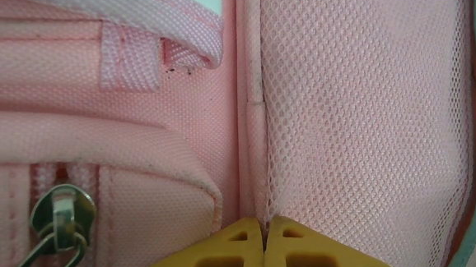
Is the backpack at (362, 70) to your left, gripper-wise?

No.

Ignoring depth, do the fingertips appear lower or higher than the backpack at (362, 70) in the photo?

In the photo, the fingertips appear lower than the backpack at (362, 70).

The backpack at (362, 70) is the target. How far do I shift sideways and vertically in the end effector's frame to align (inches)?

You'd move 1.2 in right and 1.6 in up.

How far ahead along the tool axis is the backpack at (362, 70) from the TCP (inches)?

1.3 in in the pointing direction.

